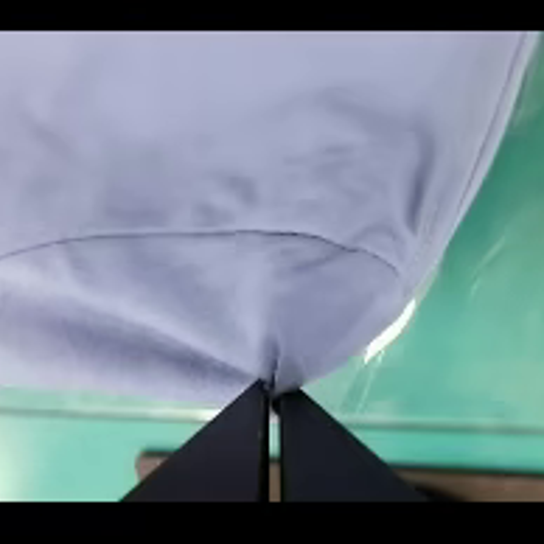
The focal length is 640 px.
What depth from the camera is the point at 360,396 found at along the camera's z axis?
0.281m

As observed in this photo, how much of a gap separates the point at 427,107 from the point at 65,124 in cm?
13.9

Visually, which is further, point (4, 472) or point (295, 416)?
point (4, 472)

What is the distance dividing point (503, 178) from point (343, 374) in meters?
0.103

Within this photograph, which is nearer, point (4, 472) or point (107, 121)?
point (107, 121)

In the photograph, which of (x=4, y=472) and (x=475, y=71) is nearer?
(x=475, y=71)

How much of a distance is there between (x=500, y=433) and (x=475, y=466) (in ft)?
0.069

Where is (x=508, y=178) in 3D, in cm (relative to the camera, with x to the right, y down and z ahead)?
(8.3, -3.3, 23.2)

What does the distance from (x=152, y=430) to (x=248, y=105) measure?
168 millimetres

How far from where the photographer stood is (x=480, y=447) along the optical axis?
0.910 ft

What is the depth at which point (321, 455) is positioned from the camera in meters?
0.122

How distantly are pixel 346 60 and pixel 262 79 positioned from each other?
3.0cm

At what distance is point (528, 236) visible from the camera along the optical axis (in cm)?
23.8

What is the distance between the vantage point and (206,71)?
9.32 inches

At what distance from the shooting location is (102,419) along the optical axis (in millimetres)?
320

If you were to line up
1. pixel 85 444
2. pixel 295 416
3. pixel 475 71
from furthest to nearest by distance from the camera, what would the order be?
pixel 85 444
pixel 475 71
pixel 295 416

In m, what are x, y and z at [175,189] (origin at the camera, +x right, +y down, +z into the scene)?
(-0.038, -0.033, 0.254)

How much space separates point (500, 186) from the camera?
234 millimetres

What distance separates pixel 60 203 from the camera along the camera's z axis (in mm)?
268

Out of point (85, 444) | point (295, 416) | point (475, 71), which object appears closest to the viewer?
point (295, 416)

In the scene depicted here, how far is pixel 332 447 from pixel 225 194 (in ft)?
0.470

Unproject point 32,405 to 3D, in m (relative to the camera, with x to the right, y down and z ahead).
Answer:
(-0.125, 0.069, 0.327)

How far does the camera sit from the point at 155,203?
25.8cm
